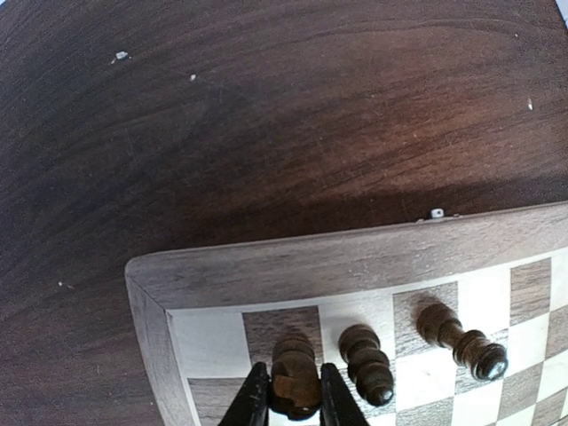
Input: whats closer to the camera the surface at (x=461, y=343) or the surface at (x=403, y=373)
Answer in JSON.
Output: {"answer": "surface at (x=461, y=343)"}
Input: what is distance between the surface at (x=205, y=206) and the surface at (x=403, y=373)
Answer in m. Answer in JSON.
Output: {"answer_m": 0.120}
Input: How far off is the surface at (x=327, y=93) from whoever took this picture, in m? Answer in JSON.
Output: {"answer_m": 0.138}
Input: Ranking the surface at (x=145, y=326) and the surface at (x=381, y=133) by distance from the camera, which comes out farther? Answer in JSON.
Output: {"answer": "surface at (x=381, y=133)"}
